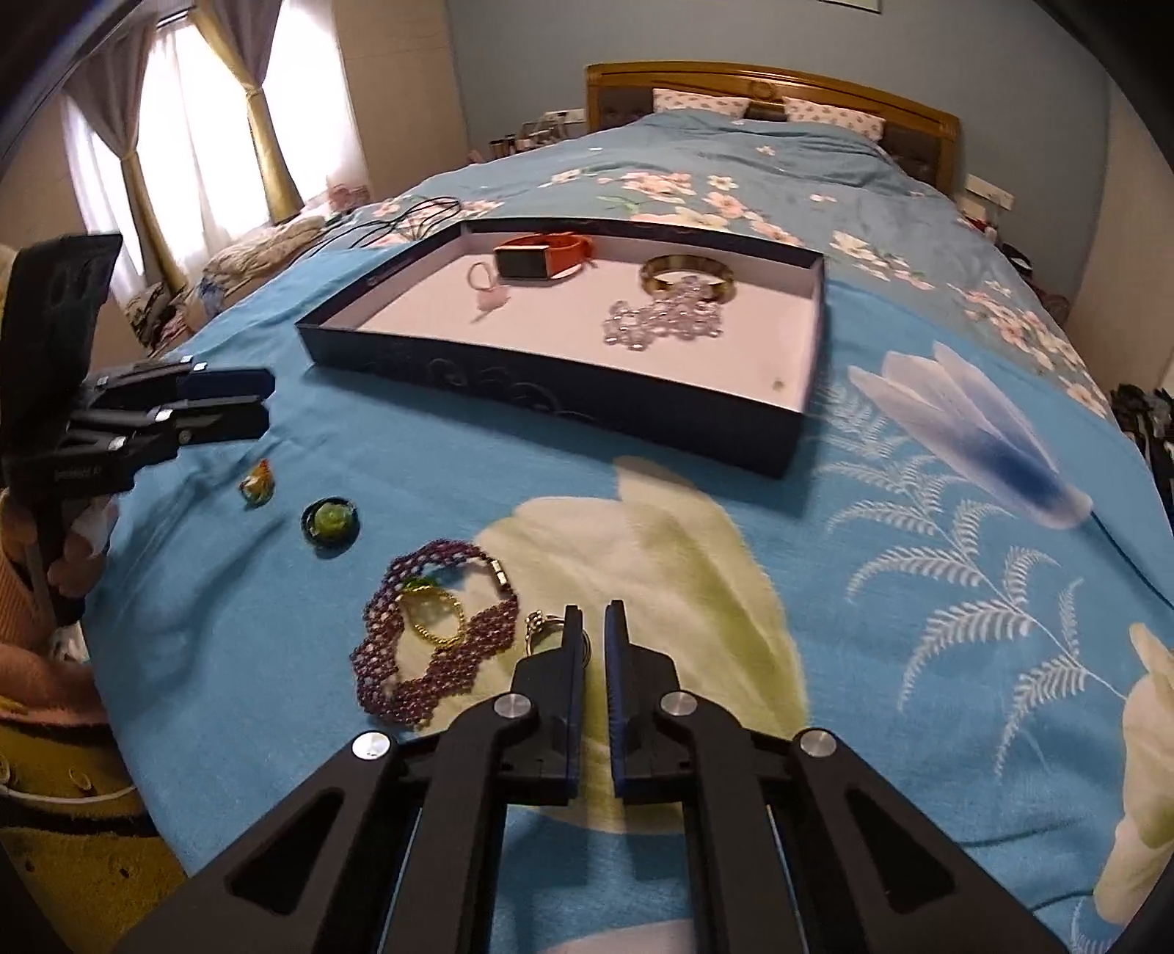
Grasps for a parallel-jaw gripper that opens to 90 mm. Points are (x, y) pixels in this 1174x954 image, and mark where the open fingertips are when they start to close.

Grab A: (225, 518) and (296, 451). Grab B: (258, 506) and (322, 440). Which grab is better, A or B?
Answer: A

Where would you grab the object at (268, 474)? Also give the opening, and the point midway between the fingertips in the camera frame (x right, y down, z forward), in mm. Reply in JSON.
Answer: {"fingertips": [[230, 517], [291, 454]], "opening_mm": 47, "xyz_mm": [-165, -11, 183]}

